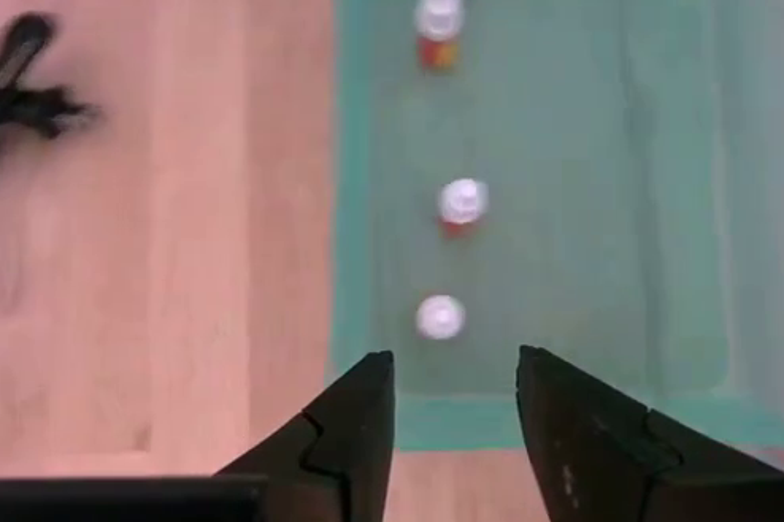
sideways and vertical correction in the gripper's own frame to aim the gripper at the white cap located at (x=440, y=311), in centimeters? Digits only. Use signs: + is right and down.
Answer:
(0.6, 4.2)
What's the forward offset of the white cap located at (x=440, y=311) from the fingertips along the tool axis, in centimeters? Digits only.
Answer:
11.8
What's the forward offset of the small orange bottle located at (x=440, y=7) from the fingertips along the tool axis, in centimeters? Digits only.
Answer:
16.9
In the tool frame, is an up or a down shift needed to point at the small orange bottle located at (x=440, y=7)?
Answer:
up
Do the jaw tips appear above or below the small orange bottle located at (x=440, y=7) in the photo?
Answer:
below
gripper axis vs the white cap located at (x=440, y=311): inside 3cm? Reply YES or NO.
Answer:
NO
